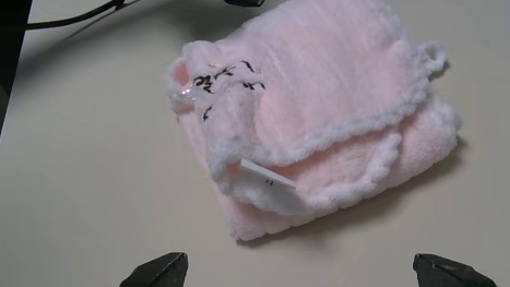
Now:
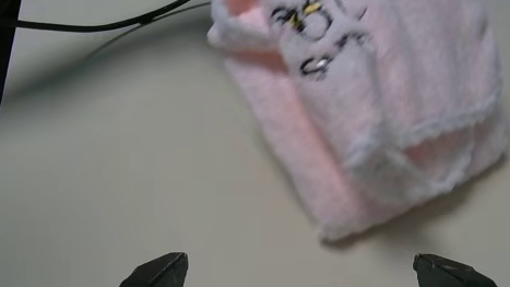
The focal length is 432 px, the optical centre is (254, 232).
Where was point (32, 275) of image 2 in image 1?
[31, 274]
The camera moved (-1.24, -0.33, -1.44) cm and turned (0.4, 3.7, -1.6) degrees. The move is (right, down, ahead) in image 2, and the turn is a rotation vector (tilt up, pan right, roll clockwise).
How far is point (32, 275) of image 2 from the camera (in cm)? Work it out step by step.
Same point in image 1: (31, 274)
Lens distortion: small
With the camera's turn undone = (31, 274) rotated by (-0.4, -3.7, 1.6) degrees = (-7, 272)
Disparity in x = -7 − 32 = -39 px
Pixels from centre = -7 − 254 = -261 px
Depth = (focal length × move right − pixels from centre × move ahead) / disparity = (432 × (-1.24) − (-261) × (-1.44)) / (-39) = (-535.68 − 375.84) / (-39) = -911.52 / (-39) = 23.4 cm
